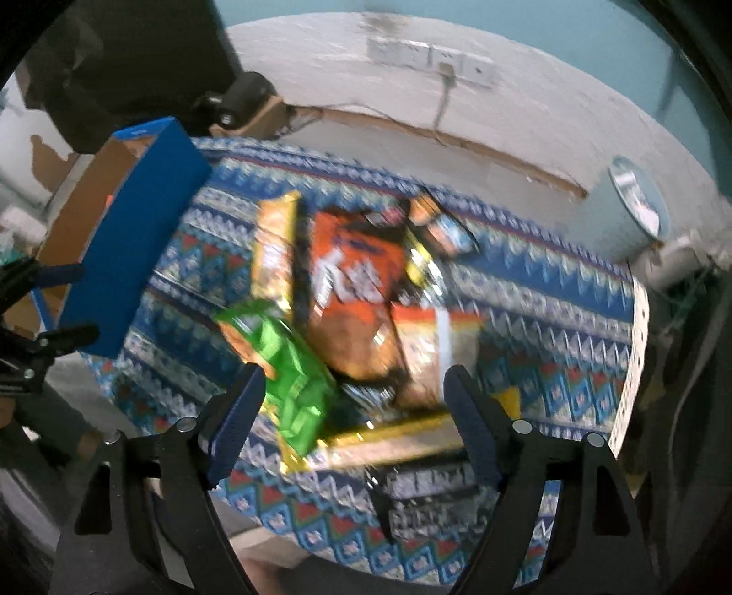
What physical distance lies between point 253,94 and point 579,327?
1.043 meters

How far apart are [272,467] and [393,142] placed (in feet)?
2.926

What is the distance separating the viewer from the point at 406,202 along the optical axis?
0.263 metres

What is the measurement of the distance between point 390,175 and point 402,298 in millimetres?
141

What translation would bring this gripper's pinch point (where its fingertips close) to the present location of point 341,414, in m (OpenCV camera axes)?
(-0.013, 0.074, 0.120)

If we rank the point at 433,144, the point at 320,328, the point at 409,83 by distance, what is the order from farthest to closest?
the point at 433,144 > the point at 409,83 > the point at 320,328

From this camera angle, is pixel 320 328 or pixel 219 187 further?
pixel 219 187

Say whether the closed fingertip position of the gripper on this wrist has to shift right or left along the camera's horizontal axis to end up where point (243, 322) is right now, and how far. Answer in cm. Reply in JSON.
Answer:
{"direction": "left", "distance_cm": 7.9}

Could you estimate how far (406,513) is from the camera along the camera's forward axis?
7.31 inches

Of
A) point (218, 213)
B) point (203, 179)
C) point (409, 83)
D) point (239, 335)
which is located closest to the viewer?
point (239, 335)

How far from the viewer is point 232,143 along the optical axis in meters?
0.352

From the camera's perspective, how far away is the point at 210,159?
0.352 metres

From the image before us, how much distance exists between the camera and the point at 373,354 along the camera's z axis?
0.208 metres

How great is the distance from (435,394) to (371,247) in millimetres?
130

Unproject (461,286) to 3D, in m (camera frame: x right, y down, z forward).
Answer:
(0.109, -0.011, 0.274)

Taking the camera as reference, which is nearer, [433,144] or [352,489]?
[352,489]

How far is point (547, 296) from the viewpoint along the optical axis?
9.98 inches

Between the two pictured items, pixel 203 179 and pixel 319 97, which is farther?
pixel 319 97

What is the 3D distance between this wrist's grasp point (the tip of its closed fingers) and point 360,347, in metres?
0.080

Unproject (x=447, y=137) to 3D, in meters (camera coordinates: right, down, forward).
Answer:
(0.293, -0.501, 0.756)

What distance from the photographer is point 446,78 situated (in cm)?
56.1

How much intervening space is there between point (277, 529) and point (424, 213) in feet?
1.098

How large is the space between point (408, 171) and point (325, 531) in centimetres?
83.7

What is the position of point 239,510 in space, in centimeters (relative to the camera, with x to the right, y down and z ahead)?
(-10.9, 20.4, 19.6)

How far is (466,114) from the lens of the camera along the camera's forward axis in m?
0.645

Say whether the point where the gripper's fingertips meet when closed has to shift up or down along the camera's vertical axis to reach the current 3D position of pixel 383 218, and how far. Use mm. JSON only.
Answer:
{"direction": "up", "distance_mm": 96}

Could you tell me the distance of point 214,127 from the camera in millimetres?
765
